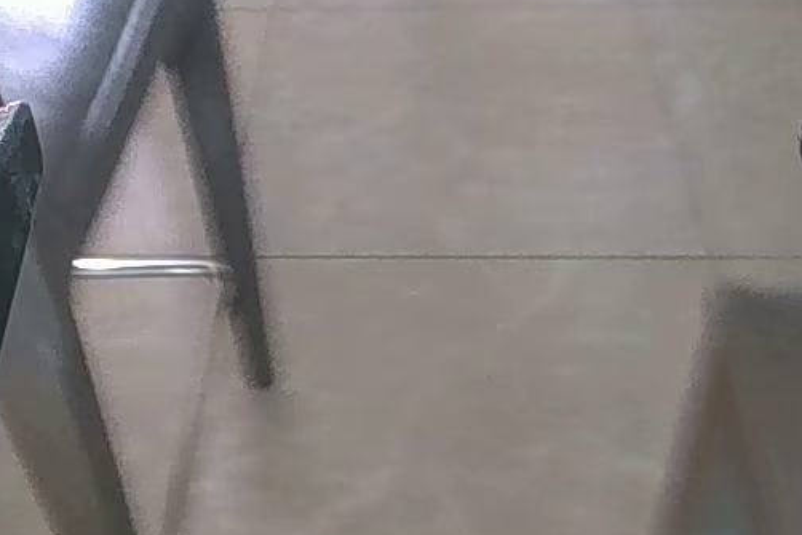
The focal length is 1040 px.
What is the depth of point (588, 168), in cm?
134.0
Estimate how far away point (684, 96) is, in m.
1.45
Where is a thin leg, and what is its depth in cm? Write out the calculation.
Position in the image: (48, 403)
Edge pixels: (34, 492), (117, 469)
Span in pixels = sqrt((117 - 34)^2 + (492 - 469)^2) = 86 px
Real span: about 4.3 cm
Depth = focal length * real span / span in pixels = 1040 * 4.3 / 86 = 52.0 cm
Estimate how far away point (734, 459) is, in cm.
38.3
